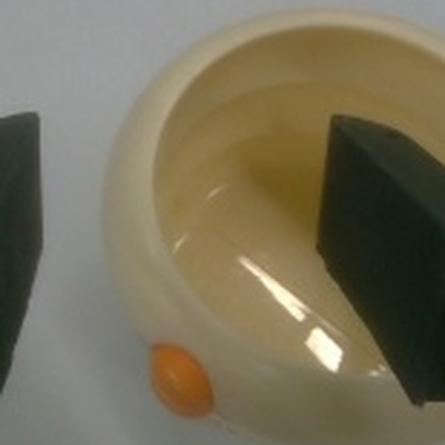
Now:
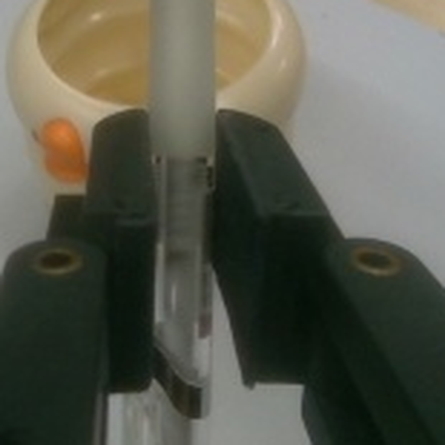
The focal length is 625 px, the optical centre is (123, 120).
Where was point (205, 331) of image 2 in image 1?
out of view
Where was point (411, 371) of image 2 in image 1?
on the gripper
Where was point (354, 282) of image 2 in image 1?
on the gripper
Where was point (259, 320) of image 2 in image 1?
on the gripper
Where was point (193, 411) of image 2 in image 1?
on the gripper
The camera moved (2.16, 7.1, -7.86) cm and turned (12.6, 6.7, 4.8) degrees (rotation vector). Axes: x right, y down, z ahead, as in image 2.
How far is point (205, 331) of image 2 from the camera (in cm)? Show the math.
Match in image 1: out of view, so can't triangulate
Estimated depth: about 8.5 cm
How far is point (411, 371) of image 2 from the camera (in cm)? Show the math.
Match in image 1: it moves with the camera, so can't triangulate
Estimated depth: about 5.3 cm
